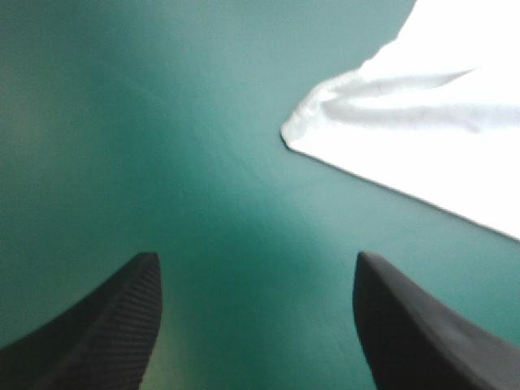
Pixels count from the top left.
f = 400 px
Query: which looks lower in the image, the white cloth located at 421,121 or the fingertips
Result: the fingertips
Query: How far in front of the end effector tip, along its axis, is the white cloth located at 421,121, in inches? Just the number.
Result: 5.1
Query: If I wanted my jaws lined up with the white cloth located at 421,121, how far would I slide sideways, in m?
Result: right: 0.096
